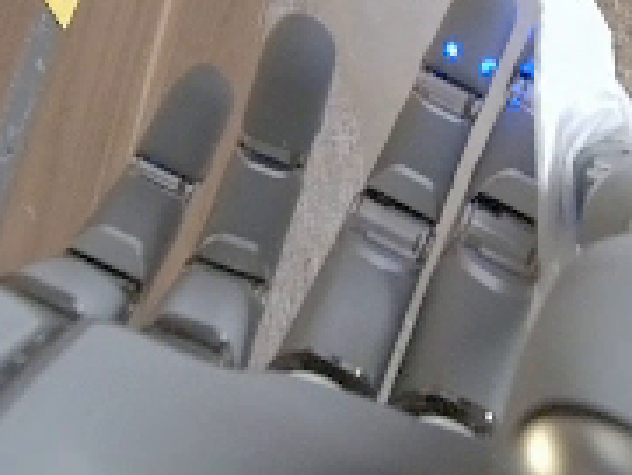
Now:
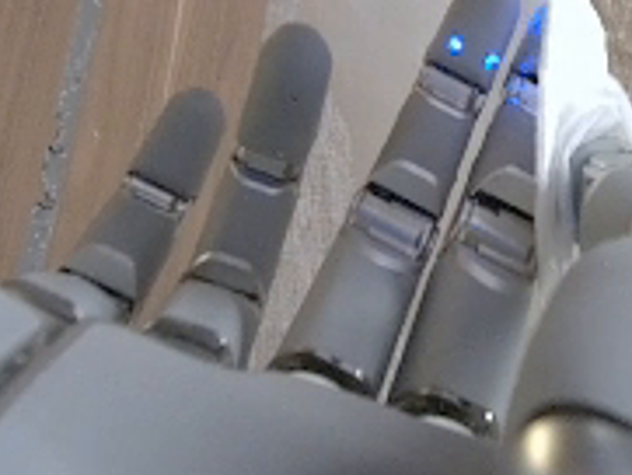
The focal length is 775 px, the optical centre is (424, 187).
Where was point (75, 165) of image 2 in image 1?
[2, 241]
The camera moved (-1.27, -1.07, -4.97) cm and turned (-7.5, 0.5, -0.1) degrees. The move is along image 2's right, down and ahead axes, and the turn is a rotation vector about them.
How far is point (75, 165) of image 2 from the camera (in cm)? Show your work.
In image 1: (2, 241)
Lens distortion: small
With the camera's turn undone = (2, 241) rotated by (7.5, -0.5, 0.1) degrees = (-7, 139)
Parallax in x = -7 - 75 = -82 px
Pixels from centre = -7 - 424 = -431 px
Depth = (focal length * move right - pixels from centre * move ahead) / parallax = (775 * (-1.27) - (-431) * (-4.97)) / (-82) = (-984.25 - 2142.07) / (-82) = -3126.32 / (-82) = 38.1 cm
